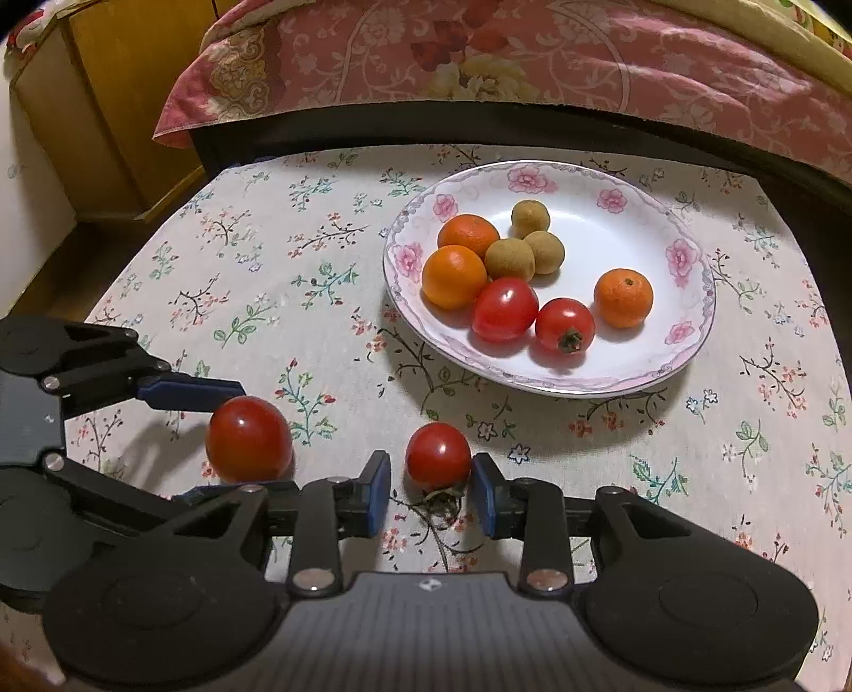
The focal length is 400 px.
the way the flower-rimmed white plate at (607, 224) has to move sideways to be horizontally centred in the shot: left.
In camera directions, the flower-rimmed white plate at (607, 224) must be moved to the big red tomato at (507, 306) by 8.3 cm left, 6.7 cm down and 5.3 cm back.
